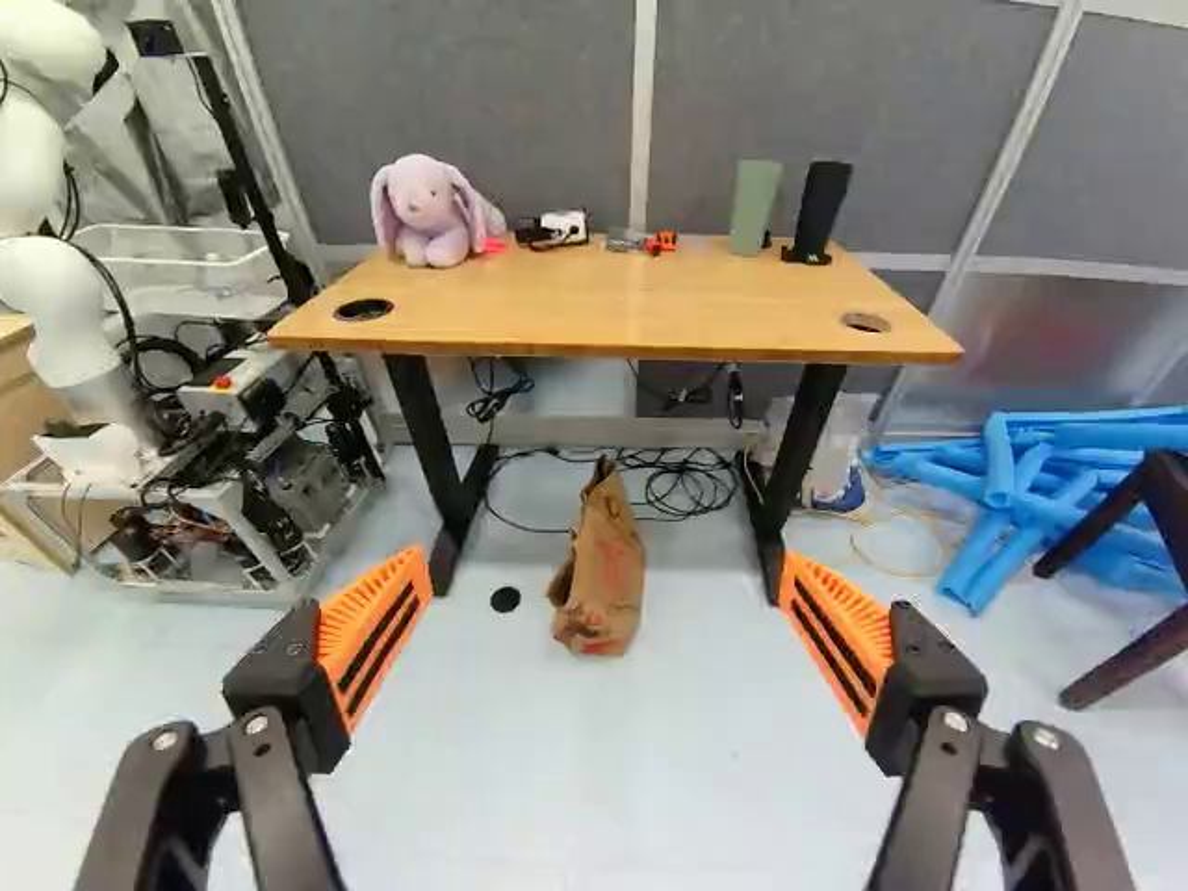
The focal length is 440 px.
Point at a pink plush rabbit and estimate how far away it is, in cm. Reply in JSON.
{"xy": [431, 214], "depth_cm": 84.4}
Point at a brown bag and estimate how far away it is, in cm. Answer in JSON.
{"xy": [596, 593], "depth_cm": 88.0}
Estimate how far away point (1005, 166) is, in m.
1.025
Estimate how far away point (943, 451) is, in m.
1.394
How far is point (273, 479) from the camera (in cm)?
103.5
